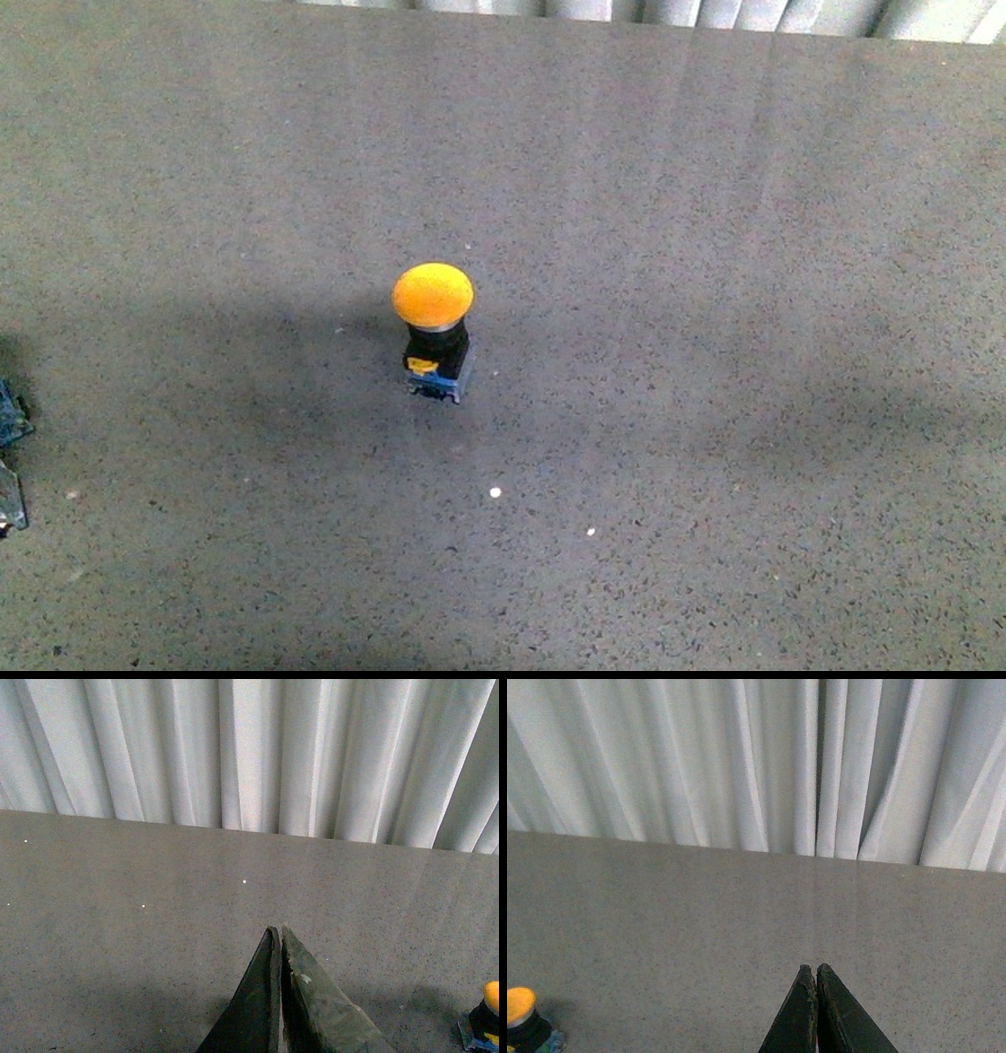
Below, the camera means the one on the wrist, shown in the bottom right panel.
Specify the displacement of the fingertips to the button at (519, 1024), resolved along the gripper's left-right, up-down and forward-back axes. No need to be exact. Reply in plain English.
Relative to the gripper's fingertips, the button at (519, 1024) is positioned 23 cm to the left, 18 cm down and 13 cm forward.

